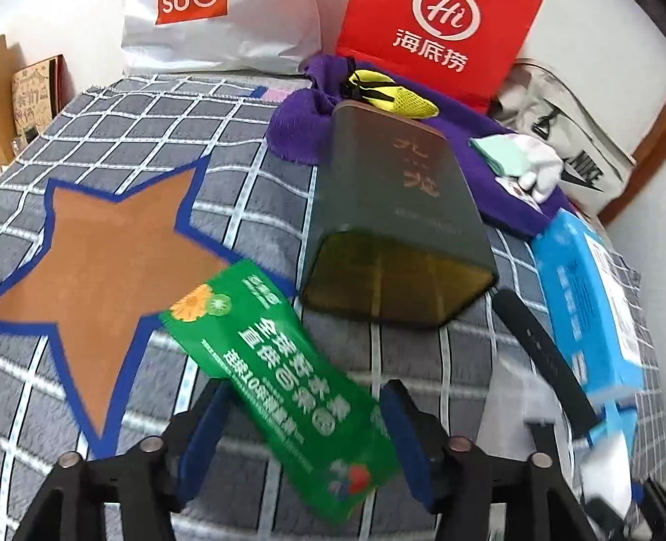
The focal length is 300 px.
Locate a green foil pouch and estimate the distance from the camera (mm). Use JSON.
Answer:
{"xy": [281, 384], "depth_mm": 115}

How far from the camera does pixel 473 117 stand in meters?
0.347

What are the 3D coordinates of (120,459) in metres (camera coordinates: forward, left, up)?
(0.056, 0.059, -0.051)

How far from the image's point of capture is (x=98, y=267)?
12.5 cm

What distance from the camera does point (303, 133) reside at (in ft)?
0.637

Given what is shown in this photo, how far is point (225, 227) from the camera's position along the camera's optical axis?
15.7cm

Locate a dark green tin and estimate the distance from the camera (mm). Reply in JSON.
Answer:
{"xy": [398, 242], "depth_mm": 105}

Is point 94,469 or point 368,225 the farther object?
point 368,225

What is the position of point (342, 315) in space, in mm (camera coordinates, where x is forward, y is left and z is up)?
(150, -5, -23)

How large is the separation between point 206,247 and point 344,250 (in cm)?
7.9

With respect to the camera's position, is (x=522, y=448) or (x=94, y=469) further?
(x=522, y=448)

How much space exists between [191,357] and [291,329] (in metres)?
0.046

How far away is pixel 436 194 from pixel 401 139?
1.77 inches

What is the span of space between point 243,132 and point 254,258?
5.08 inches

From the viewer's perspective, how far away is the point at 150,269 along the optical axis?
13.3 cm

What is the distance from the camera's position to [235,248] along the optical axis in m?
0.151

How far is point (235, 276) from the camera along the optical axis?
13.7 cm

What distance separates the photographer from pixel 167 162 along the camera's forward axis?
18.1 centimetres

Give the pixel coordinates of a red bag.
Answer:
(438, 31)

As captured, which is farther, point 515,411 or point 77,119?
point 77,119
